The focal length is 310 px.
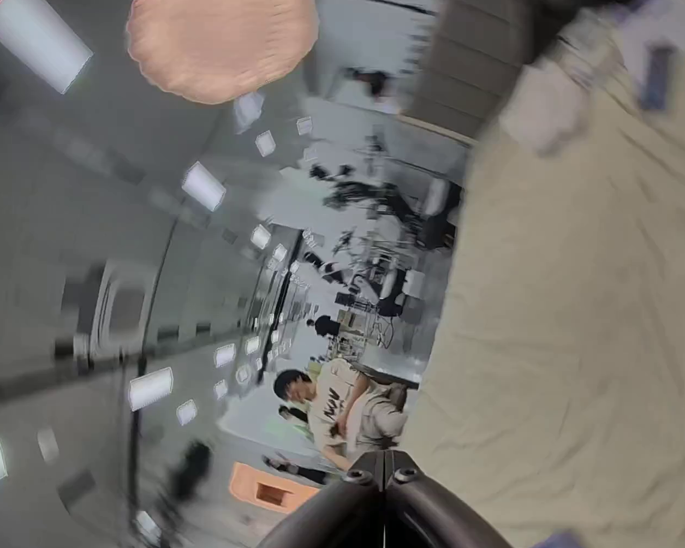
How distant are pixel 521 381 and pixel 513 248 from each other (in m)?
0.331

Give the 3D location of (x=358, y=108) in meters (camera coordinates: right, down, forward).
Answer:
(0.115, -1.623, 2.780)

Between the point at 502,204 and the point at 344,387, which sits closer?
the point at 502,204

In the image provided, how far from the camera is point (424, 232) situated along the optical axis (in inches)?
110.36

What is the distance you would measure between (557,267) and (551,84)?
438 mm

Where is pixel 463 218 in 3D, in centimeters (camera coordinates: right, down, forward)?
(45.0, -22.1, 110.3)

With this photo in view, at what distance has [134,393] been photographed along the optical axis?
11.979 feet

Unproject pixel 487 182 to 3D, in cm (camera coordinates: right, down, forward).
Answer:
(46.7, -31.7, 93.0)

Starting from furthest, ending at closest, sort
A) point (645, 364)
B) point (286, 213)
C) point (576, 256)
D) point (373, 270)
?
point (286, 213) > point (373, 270) > point (576, 256) > point (645, 364)

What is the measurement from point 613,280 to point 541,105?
450mm

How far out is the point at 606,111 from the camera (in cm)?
37.8

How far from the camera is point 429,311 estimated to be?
9.699 ft

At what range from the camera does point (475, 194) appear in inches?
40.09

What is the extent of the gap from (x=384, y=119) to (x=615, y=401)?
314.1 cm

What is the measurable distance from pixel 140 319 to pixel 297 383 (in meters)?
2.833

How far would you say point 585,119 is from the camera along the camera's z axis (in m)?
0.440

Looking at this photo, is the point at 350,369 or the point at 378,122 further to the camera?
the point at 378,122

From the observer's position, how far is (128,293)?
3.132 metres

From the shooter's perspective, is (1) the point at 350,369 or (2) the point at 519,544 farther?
(1) the point at 350,369

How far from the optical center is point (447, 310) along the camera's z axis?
3.348ft

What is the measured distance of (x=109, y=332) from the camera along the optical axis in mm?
2842

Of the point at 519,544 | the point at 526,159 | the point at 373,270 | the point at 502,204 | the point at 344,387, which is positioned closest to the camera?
the point at 519,544

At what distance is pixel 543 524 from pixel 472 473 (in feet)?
0.823
